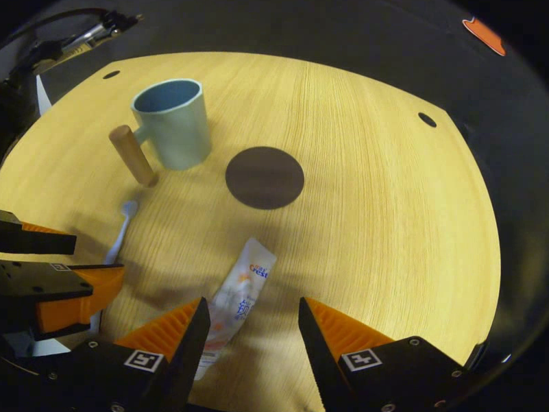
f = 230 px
How far is the toothpaste from me, looking through this camera? If something is missing from the image, reply None. 16.6 centimeters.
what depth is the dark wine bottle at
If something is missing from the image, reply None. None
